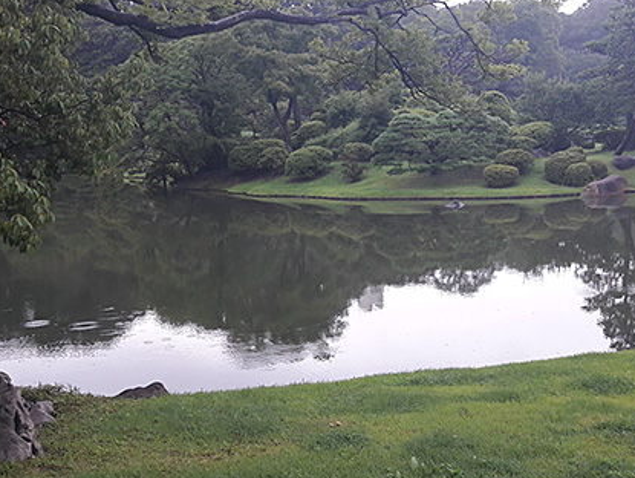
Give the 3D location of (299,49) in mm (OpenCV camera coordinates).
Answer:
(-928, -9372, 38207)

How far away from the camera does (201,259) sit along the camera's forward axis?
19166 millimetres

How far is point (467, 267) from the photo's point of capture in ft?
58.3

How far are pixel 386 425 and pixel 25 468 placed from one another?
296cm

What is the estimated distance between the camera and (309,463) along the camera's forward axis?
5392 mm

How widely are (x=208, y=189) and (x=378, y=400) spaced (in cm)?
3266

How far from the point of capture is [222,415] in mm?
6897

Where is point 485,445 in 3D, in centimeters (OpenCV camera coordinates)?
(129, 158, 566)

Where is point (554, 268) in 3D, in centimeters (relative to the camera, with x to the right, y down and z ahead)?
(540, 69, 1716)

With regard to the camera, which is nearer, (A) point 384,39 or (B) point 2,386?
(B) point 2,386

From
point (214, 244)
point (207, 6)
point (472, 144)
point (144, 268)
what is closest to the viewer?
point (207, 6)

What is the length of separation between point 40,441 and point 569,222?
20816 millimetres

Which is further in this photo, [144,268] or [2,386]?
[144,268]

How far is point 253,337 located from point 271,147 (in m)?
26.4

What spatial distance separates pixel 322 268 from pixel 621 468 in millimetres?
12867

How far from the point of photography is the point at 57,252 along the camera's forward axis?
20241 millimetres

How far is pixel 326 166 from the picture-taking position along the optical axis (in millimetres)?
37253

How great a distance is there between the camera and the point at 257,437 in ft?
20.5

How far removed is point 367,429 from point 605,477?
6.58ft

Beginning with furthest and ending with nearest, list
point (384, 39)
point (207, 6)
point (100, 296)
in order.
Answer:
point (100, 296) > point (384, 39) > point (207, 6)

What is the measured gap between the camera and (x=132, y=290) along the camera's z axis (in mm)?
15611

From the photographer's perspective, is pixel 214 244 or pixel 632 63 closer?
pixel 214 244

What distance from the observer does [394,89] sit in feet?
121
